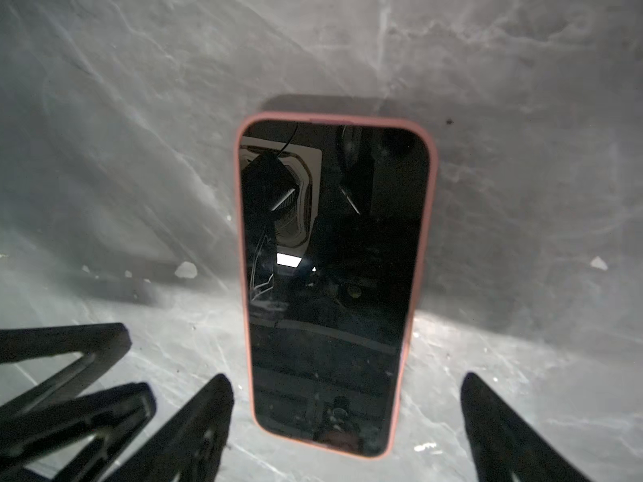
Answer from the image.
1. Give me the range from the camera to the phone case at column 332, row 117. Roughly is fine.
Around 10 cm
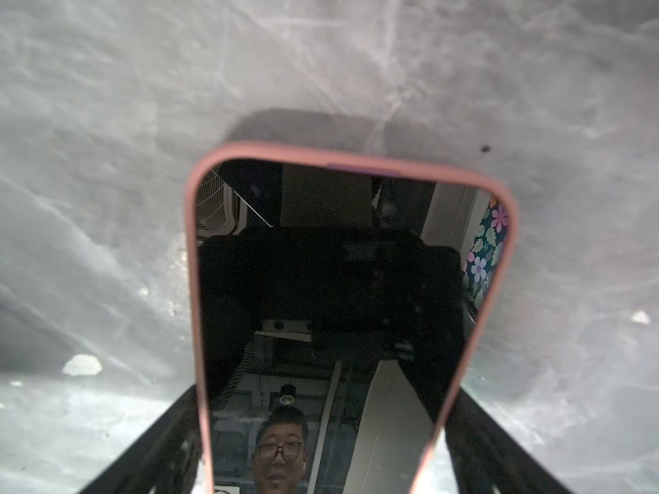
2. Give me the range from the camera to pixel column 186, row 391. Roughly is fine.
Around 8 cm
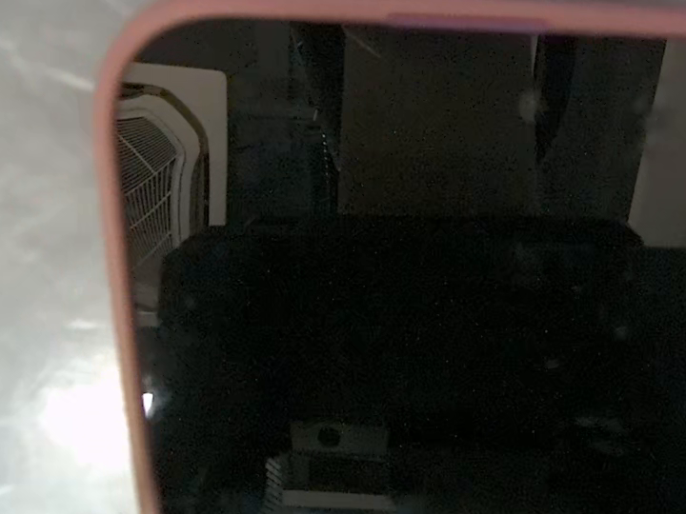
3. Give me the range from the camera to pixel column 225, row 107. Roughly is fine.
Around 7 cm
